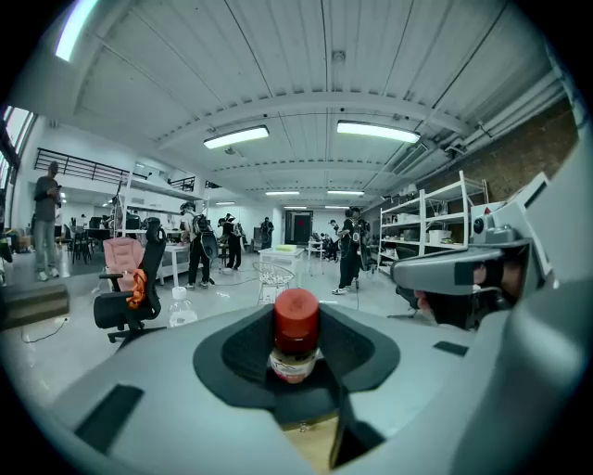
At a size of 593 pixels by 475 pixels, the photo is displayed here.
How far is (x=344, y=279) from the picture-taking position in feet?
8.36

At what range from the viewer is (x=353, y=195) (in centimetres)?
456.6

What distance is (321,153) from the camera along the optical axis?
282.7cm

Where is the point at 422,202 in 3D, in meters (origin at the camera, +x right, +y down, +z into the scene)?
(2.329, -0.628, 2.026)

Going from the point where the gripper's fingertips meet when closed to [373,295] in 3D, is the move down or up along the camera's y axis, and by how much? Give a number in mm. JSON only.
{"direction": "down", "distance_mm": 1033}

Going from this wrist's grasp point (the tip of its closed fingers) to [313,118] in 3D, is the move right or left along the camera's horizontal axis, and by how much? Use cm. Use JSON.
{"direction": "right", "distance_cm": 25.5}

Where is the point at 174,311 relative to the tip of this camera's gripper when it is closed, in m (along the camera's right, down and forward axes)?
(-0.262, 0.102, 0.105)

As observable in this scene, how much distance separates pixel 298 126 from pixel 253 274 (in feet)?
10.75

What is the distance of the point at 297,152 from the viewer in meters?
2.84

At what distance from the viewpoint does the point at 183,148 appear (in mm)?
2318

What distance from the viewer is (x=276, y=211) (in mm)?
4719

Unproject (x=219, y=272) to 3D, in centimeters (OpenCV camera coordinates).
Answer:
(-194.0, 89.2, 316.9)

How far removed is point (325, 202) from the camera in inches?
182.76

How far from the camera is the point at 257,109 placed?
4.771 feet

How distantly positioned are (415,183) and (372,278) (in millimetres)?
2827

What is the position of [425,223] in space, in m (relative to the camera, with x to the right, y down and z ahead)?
(2.365, -0.248, 2.022)

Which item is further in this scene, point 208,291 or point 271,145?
point 271,145

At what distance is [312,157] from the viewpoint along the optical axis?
3021mm

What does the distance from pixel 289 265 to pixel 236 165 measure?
10.401 feet

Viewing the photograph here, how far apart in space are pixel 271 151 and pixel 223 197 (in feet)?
9.91

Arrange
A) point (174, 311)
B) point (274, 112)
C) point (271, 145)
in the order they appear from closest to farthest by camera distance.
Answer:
point (174, 311) → point (274, 112) → point (271, 145)

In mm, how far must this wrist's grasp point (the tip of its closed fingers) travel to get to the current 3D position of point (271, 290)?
469

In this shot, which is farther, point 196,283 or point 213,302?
point 196,283

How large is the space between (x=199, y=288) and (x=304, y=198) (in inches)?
156.17

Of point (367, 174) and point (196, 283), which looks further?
point (367, 174)

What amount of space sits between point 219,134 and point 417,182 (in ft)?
15.48

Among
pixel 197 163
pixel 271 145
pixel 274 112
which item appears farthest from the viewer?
pixel 197 163
